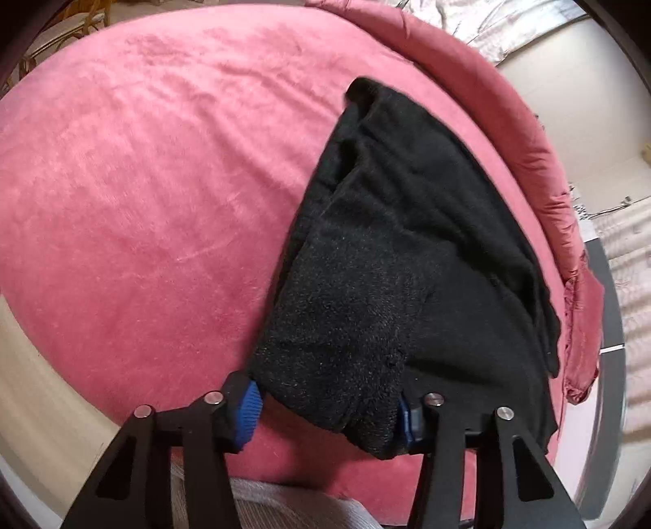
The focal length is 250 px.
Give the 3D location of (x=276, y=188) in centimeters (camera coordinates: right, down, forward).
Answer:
(-2.7, -5.7, 14.2)

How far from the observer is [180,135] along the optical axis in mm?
119

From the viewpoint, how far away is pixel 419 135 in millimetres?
205

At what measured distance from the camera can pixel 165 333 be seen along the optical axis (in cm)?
9.8

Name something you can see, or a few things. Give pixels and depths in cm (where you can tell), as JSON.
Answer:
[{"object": "pink bedspread", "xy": [142, 203], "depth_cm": 10.2}, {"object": "chair", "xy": [68, 29]}]

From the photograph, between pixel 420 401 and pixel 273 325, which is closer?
pixel 420 401

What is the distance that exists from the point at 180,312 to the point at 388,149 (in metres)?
0.19

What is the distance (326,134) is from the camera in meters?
0.17

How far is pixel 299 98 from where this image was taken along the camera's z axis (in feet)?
0.57

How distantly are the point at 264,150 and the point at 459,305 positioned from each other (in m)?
0.18

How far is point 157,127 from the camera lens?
11.1 centimetres

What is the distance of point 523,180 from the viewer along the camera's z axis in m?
0.53

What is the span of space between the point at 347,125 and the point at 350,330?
0.16m

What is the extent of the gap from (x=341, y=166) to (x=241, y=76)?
5.04 inches

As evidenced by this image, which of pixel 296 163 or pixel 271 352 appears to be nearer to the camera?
pixel 271 352

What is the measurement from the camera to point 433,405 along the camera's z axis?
7.3 cm

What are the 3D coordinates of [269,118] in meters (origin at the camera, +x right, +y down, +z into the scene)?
(-0.039, -0.121, 0.153)

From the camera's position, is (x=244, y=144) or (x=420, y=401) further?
(x=244, y=144)
